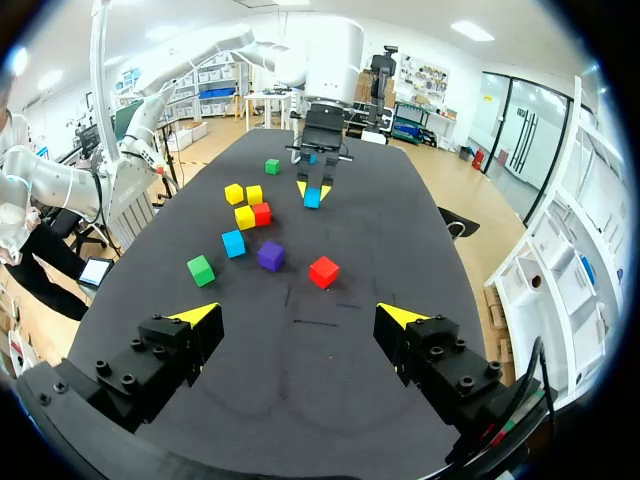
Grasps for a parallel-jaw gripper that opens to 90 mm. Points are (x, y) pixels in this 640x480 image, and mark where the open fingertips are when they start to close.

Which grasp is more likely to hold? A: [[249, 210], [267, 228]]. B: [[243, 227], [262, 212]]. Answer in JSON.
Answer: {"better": "A", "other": "too_narrow"}

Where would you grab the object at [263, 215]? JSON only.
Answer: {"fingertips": [[232, 221], [274, 218]]}

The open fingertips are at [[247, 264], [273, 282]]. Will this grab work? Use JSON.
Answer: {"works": false, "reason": "misses"}

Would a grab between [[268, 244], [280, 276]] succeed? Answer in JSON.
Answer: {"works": true}

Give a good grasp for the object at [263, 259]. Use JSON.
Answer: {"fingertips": [[260, 277], [292, 250]]}

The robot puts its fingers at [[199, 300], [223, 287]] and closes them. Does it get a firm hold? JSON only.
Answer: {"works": false, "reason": "misses"}

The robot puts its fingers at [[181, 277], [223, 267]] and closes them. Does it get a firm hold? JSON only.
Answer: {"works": true}

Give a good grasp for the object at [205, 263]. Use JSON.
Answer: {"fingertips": [[189, 282], [217, 267]]}

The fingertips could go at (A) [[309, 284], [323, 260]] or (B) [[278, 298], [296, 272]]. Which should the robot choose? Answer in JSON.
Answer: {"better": "A", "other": "misses"}

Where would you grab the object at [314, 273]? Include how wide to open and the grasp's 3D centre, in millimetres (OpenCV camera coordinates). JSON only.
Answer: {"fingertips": [[299, 269], [347, 281]], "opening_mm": 74, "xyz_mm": [24, 62, 307]}

